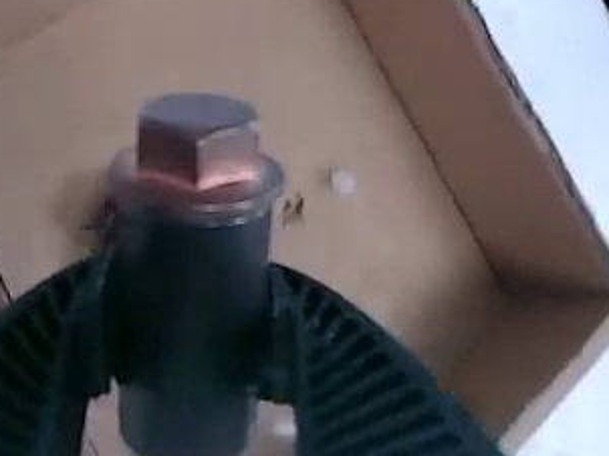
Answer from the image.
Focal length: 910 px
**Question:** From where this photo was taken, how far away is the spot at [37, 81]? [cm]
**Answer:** about 23.7cm

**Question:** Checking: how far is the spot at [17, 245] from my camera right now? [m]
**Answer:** about 0.225m

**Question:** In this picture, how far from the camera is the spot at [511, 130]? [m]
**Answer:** about 0.279m

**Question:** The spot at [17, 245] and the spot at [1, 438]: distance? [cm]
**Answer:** about 13.9cm

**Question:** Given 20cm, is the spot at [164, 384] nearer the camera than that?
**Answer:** yes

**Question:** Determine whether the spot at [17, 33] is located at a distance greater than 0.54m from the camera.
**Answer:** no

